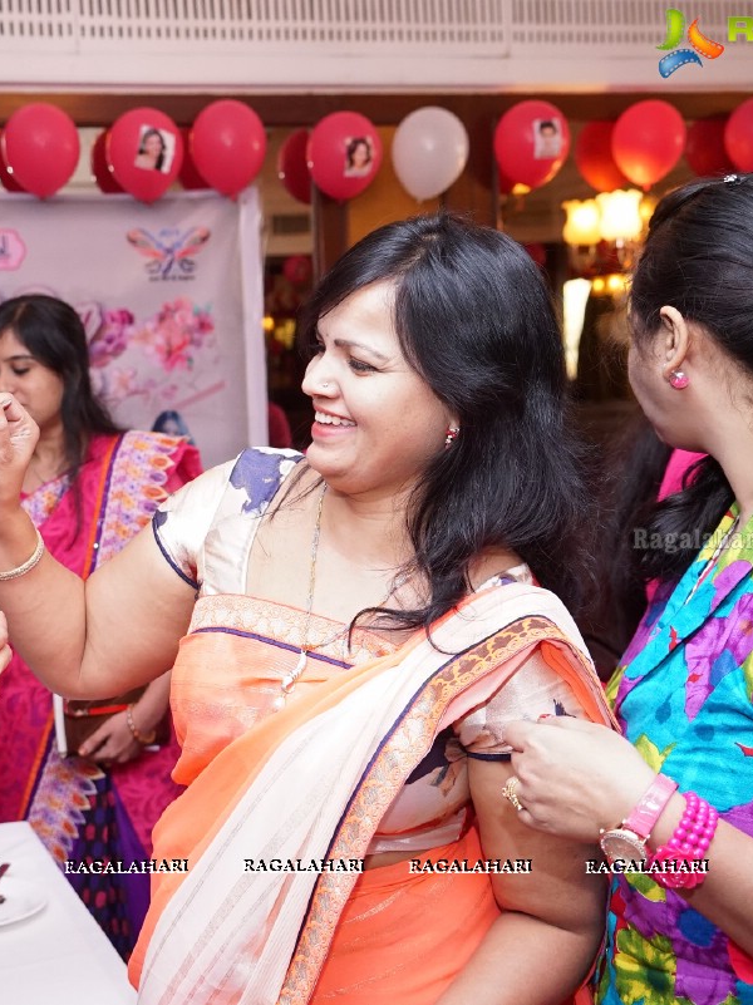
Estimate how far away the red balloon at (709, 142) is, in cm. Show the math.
Endpoints: (711, 116), (711, 177)
Physical size ≈ 19.9 cm
Apparent size = 177 − 116 = 61 px
Focal length ≈ 1200 px
Distance from the camera = focal length × physical size / apparent size = 1200 × 19.9 / 61 = 391.5 cm
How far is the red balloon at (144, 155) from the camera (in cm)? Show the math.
Endpoints: (143, 107), (143, 202)
Physical size ≈ 26.5 cm
Apparent size = 202 − 107 = 95 px
Distance from the camera = focal length × physical size / apparent size = 1200 × 26.5 / 95 = 334.7 cm
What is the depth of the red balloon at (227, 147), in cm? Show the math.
Endpoints: (227, 98), (227, 196)
Physical size ≈ 27.8 cm
Apparent size = 196 − 98 = 98 px
Distance from the camera = focal length × physical size / apparent size = 1200 × 27.8 / 98 = 340.4 cm
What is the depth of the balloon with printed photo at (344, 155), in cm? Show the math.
Endpoints: (343, 111), (343, 201)
Physical size ≈ 26.2 cm
Apparent size = 201 − 111 = 90 px
Distance from the camera = focal length × physical size / apparent size = 1200 × 26.2 / 90 = 349.3 cm
